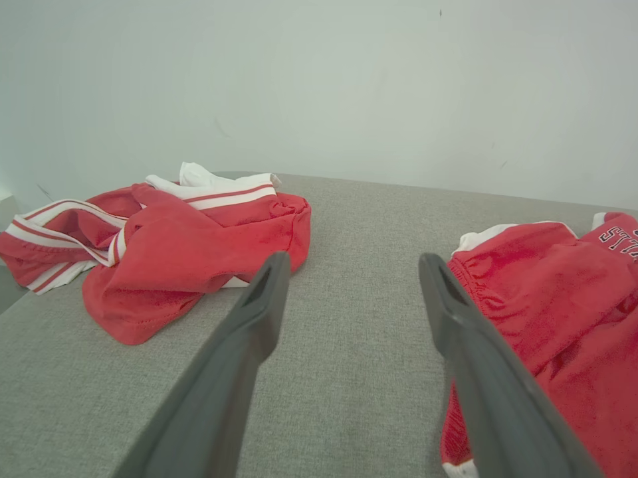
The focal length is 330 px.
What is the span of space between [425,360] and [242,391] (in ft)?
0.588

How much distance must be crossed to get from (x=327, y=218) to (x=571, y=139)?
0.551 meters

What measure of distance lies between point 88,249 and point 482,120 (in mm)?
638

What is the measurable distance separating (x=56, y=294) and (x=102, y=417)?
14.9cm

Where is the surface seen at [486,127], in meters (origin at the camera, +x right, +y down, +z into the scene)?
(0.321, -0.214, 0.594)

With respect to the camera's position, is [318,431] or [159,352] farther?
[159,352]

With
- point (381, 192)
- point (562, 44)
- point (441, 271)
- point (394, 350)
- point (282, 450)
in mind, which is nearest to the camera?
point (441, 271)

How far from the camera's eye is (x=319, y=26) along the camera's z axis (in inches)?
21.98

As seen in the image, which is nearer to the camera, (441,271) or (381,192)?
(441,271)

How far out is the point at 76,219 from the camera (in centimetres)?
29.1

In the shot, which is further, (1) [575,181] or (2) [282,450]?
(1) [575,181]

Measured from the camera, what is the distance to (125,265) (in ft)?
0.755

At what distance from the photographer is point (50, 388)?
0.681 ft

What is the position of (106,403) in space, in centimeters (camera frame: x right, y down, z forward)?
(-13.2, 10.3, 19.9)

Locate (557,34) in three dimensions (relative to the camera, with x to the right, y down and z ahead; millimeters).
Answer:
(404, -349, 509)

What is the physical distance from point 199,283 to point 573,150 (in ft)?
2.351

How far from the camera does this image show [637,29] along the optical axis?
19.07 inches

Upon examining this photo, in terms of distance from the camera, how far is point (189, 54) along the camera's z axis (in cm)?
60.8

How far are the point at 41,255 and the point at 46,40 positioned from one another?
0.596 m

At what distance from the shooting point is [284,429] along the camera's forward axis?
7.26 inches

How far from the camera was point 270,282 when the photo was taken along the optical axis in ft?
0.301

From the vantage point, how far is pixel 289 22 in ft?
1.842

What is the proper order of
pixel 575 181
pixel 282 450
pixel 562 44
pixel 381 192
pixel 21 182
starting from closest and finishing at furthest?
pixel 282 450, pixel 381 192, pixel 562 44, pixel 575 181, pixel 21 182
